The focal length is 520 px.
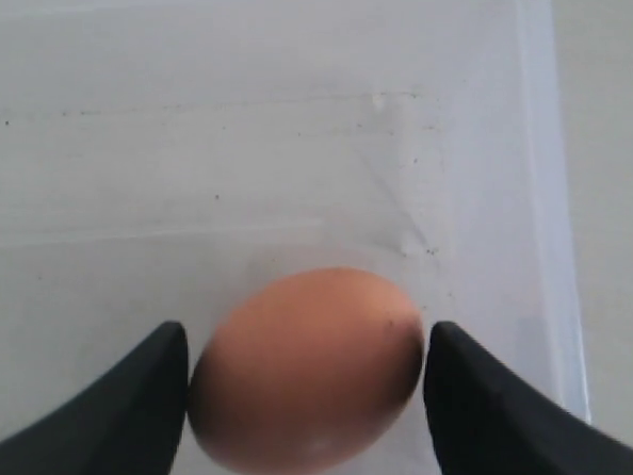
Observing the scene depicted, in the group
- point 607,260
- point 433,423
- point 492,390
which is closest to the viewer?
point 492,390

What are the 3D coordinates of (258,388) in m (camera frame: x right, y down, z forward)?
(-0.011, 0.029, 0.104)

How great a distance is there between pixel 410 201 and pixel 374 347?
5.9 cm

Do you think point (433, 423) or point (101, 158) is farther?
point (101, 158)

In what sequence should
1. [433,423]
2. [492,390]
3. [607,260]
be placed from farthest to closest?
[607,260] > [433,423] > [492,390]

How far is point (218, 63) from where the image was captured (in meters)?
0.159

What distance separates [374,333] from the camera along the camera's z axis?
0.358 feet

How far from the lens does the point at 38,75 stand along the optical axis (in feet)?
0.528

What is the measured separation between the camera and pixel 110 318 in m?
0.156

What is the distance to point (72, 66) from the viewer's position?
0.161 meters

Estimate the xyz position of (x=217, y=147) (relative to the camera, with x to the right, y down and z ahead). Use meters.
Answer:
(-0.030, -0.027, 0.158)

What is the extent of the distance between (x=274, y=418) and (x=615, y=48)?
14.1 cm

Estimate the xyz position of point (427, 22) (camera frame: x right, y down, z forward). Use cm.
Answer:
(3.3, -6.4, 15.6)

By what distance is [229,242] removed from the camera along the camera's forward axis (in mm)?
156

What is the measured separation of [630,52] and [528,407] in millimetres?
121

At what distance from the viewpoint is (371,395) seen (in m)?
0.107

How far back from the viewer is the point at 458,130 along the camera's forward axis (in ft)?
0.506

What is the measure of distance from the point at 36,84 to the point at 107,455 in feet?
0.426

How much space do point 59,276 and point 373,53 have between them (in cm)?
11.5

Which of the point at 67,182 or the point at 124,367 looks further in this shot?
the point at 67,182

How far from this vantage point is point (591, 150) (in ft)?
0.500

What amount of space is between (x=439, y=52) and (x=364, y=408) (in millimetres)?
105

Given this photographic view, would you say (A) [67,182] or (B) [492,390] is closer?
(B) [492,390]
